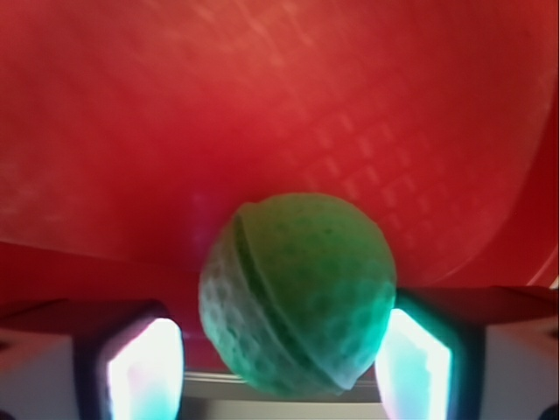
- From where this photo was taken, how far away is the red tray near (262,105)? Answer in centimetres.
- about 7.2 centimetres
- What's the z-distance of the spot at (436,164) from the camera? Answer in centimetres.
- about 8.3 centimetres
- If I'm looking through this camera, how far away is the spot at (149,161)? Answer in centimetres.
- about 7.3 centimetres
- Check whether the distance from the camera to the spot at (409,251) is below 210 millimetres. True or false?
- true
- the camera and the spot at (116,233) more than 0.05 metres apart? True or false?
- true
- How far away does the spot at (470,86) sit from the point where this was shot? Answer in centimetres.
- about 7.7 centimetres
